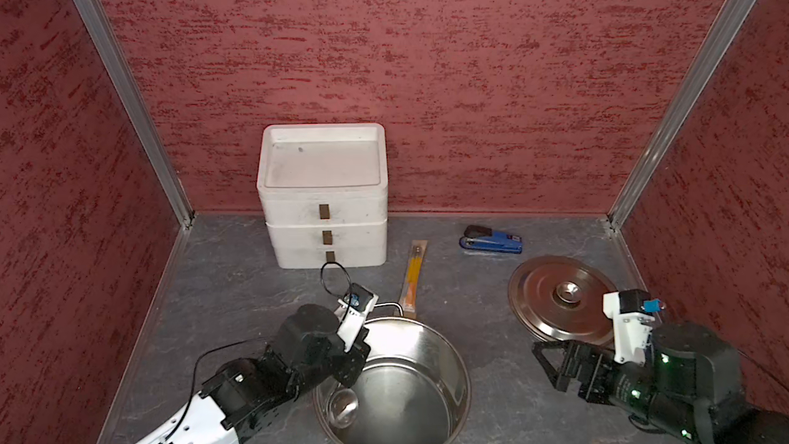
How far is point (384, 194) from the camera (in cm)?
95.1
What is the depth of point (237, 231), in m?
1.20
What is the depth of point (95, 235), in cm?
89.1
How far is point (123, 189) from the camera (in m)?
0.98
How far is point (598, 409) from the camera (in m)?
0.90
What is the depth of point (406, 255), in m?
1.14
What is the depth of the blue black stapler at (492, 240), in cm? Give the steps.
Physical span: about 15.1 cm
Edges: (462, 237), (523, 242)
Span in pixels = sqrt((523 - 462)^2 + (242 - 237)^2) = 61 px
Focal length: about 450 px
Depth = focal length * physical span / span in pixels = 450 * 15.1 / 61 = 111.4 cm
